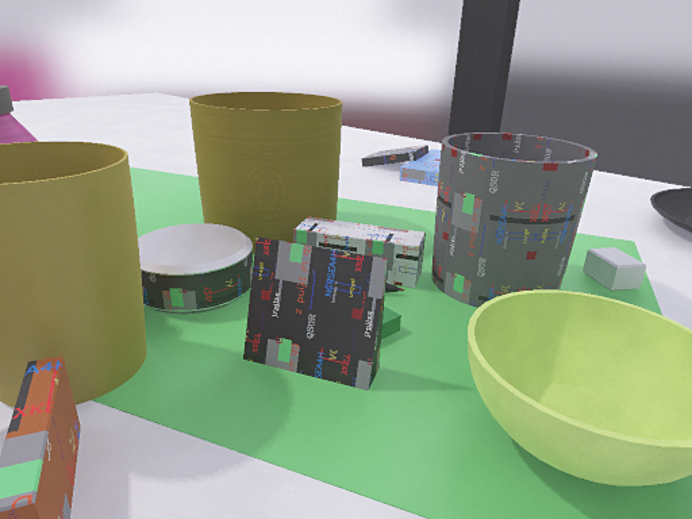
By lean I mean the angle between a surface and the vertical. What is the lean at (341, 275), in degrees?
18°.
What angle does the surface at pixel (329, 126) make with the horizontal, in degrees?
89°.
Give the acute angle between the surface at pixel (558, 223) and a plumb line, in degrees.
2°.
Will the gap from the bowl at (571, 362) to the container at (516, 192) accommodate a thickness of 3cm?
Yes.
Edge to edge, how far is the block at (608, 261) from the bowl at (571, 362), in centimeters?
12cm.
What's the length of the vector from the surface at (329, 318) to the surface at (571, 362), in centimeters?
13cm.
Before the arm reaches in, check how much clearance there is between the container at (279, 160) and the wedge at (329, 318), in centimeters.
13cm.
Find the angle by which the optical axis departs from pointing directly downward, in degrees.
66°.
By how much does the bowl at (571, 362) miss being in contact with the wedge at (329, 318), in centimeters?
5cm.
